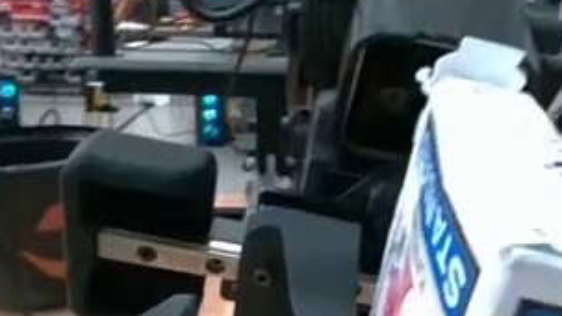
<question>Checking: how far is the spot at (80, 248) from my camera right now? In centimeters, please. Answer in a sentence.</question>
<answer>The distance from the camera to the spot at (80, 248) comes out to 17.4 cm.</answer>
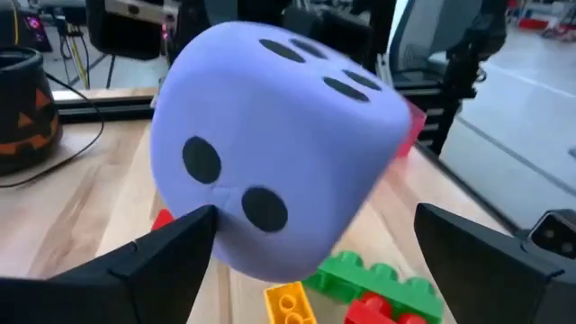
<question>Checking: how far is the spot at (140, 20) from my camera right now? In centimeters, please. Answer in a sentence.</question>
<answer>The distance from the camera to the spot at (140, 20) comes out to 18.0 cm.</answer>
